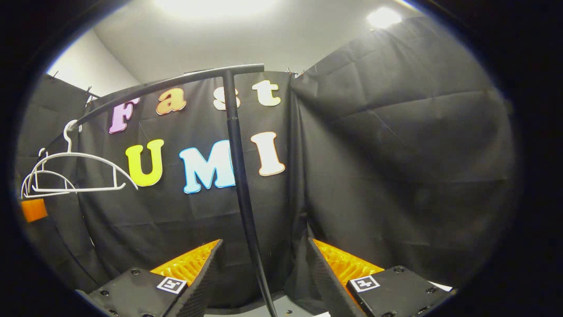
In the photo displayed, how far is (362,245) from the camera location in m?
0.606

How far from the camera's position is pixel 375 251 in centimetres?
55.2

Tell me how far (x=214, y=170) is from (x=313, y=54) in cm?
258.8

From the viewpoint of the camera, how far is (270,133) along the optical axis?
1.040 m

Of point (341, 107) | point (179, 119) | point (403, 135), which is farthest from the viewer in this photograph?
point (179, 119)

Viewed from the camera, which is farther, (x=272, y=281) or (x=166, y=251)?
(x=272, y=281)

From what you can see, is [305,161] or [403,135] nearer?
[403,135]

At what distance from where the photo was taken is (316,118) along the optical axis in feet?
3.167

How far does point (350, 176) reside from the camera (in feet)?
2.398

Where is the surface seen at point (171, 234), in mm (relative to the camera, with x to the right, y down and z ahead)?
(-647, 497, 733)

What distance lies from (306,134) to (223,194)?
2.067 ft

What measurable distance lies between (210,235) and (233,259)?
0.717ft

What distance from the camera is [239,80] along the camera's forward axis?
1165 mm

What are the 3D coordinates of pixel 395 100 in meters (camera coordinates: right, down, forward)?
(0.431, -0.254, 0.489)

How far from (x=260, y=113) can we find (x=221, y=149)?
38.0 centimetres

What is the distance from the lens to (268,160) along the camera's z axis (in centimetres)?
98.8

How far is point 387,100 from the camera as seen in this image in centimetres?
51.8

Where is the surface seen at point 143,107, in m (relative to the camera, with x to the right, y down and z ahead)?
(-0.988, -0.459, 0.859)

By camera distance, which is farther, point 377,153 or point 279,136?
point 279,136

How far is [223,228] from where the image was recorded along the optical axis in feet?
2.738

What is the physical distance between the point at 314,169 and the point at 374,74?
0.638 meters

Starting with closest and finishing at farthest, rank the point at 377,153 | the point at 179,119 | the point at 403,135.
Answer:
the point at 403,135 < the point at 377,153 < the point at 179,119

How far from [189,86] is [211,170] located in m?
0.757
